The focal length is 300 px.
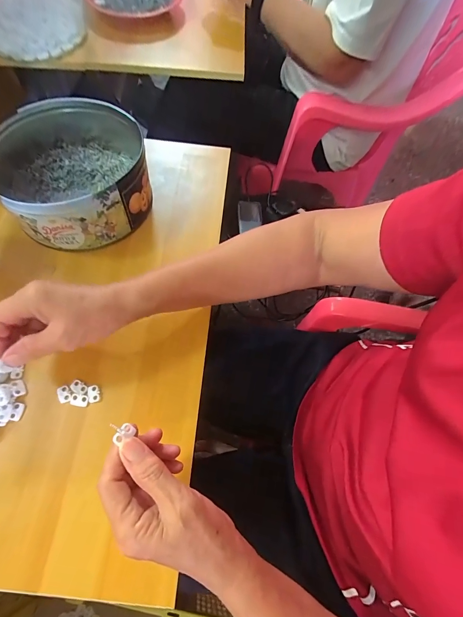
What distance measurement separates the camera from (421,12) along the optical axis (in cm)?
59.6

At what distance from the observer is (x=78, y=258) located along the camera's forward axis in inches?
15.17

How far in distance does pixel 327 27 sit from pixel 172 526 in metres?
0.788

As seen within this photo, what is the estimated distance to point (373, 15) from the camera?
21.86 inches

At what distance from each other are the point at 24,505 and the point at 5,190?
0.408m

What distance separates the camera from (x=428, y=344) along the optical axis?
9.69 inches

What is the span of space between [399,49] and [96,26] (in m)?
0.573

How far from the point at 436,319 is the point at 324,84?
66.4 cm

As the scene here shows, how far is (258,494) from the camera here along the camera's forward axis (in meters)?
0.419

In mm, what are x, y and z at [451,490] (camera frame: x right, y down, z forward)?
(150, 127, 196)

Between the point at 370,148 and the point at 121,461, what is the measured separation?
0.855 m

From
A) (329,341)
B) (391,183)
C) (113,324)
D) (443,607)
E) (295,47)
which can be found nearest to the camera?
(443,607)

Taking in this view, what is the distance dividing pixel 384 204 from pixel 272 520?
42.2 cm

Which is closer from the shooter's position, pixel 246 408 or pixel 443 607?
pixel 443 607

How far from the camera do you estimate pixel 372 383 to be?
36.5cm

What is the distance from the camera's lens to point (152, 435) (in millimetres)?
238

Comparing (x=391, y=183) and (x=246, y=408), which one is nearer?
(x=246, y=408)

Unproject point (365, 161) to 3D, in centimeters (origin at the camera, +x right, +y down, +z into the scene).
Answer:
(32.5, -34.6, 82.0)

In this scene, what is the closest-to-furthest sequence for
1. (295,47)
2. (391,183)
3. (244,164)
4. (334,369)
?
(334,369), (295,47), (244,164), (391,183)

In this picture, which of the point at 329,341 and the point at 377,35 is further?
the point at 377,35

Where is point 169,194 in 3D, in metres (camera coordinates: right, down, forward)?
(-0.098, -0.166, 0.481)

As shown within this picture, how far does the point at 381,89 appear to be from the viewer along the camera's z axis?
2.309 feet

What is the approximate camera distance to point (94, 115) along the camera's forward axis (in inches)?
17.24
